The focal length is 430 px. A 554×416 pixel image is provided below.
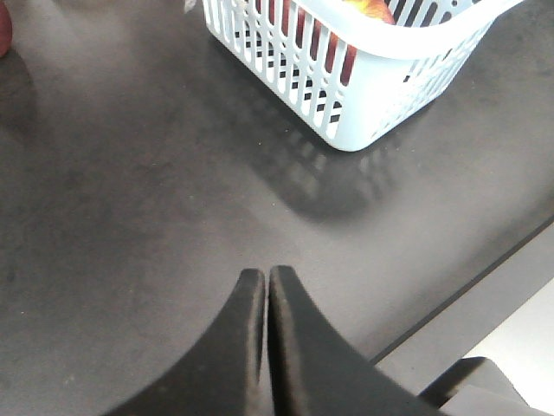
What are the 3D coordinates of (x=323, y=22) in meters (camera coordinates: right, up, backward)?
(0.037, 0.109, -0.275)

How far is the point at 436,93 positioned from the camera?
41.3cm

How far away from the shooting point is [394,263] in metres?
0.339

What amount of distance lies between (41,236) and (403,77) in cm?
29.8

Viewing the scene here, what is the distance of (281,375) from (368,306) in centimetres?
25.9

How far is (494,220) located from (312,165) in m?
0.161

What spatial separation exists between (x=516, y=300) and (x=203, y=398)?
311 millimetres

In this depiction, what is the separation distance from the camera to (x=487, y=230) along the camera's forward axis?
1.175 feet

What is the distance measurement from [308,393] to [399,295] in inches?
11.25

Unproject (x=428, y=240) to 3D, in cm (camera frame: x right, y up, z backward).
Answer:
(13.5, -4.1, -35.0)

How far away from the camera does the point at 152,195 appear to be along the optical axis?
14.11 inches

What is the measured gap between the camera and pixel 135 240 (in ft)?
1.105

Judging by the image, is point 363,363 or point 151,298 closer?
point 363,363

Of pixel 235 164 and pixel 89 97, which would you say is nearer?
pixel 235 164

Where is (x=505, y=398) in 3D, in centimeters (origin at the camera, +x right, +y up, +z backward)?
(15.1, -13.1, -26.8)

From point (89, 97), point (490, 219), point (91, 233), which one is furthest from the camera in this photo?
point (89, 97)

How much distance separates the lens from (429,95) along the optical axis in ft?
1.308

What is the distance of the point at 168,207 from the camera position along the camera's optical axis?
353 millimetres

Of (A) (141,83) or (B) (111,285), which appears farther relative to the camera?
(A) (141,83)

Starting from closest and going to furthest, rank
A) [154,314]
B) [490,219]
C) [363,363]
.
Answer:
[363,363], [154,314], [490,219]

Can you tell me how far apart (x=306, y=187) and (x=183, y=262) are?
123 millimetres

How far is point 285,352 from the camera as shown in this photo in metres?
0.077

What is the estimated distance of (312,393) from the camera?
0.202 ft
